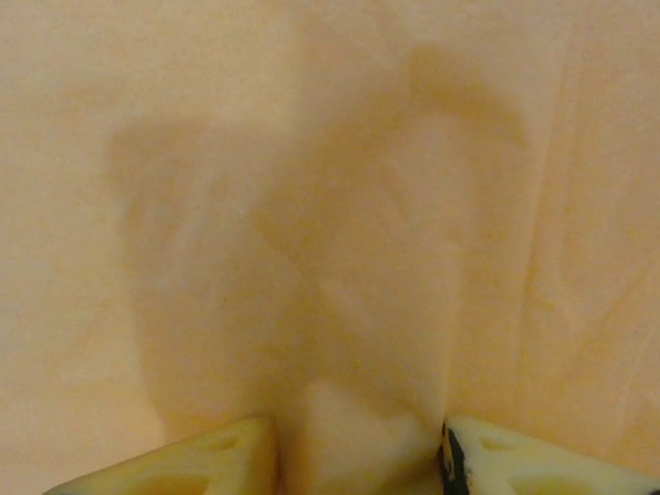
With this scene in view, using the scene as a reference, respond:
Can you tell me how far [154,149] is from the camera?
81mm

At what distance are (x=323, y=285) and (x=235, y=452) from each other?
29 mm

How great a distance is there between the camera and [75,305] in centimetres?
8.4

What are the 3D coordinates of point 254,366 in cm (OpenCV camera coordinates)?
(-1.3, 2.0, 8.6)

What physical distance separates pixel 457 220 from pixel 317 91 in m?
0.03

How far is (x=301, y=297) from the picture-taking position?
84 mm

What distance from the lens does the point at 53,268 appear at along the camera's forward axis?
8.2 cm

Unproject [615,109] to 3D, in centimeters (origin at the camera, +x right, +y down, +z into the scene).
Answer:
(4.5, -2.2, 7.8)

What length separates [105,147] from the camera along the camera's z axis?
0.08 metres

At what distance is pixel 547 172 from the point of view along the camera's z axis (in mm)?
80

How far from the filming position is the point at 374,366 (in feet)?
0.28

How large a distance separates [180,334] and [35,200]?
0.03 meters

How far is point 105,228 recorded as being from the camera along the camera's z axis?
82 millimetres

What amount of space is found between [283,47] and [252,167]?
0.061 ft

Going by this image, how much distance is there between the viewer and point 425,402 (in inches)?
3.32

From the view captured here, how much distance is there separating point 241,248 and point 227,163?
0.044 ft

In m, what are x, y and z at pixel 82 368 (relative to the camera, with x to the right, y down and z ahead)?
(-0.041, 0.020, 0.086)
